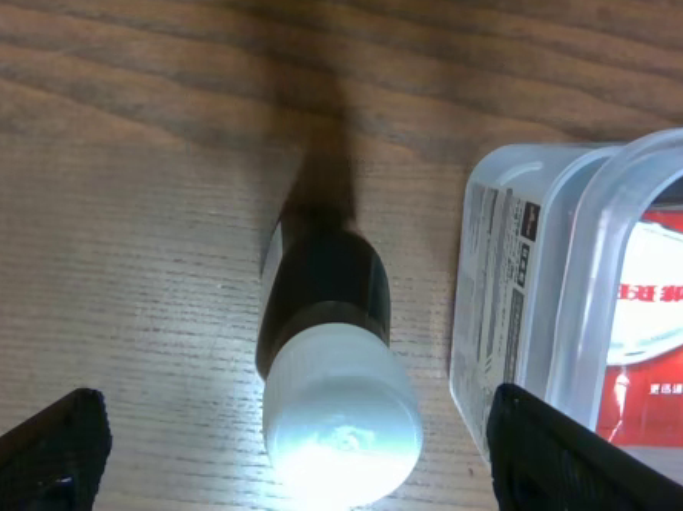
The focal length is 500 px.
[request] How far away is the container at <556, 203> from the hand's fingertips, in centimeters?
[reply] 8.4 centimeters
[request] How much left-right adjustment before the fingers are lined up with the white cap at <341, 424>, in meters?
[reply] right by 0.011 meters
